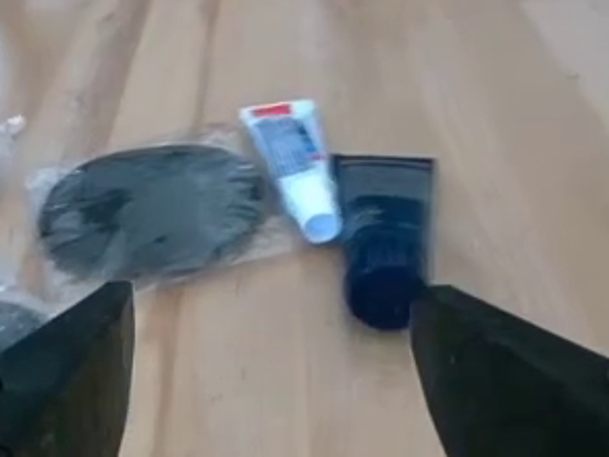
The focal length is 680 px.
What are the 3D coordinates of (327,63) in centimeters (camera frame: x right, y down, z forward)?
(1.2, -9.3, 38.4)

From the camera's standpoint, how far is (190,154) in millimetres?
307

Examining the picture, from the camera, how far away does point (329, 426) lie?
22.1 centimetres

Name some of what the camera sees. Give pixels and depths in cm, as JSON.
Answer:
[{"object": "dark tube", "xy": [381, 237], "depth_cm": 24.7}]

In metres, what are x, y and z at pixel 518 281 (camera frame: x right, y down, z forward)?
(0.078, 0.019, 0.266)

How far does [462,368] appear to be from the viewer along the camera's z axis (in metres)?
0.094

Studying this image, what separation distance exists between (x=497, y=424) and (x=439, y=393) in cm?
1.5

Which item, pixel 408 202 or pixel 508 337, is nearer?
pixel 508 337

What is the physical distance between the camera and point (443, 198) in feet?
0.983

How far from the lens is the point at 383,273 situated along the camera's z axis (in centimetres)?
23.6

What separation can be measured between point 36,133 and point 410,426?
0.236 metres

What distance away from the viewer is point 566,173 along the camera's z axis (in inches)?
12.27

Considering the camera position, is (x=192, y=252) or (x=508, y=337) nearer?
(x=508, y=337)

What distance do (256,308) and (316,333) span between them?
2.5 cm

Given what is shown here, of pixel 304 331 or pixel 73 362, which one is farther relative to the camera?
pixel 304 331

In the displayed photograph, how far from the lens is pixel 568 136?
0.331 metres

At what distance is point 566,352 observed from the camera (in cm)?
8.5
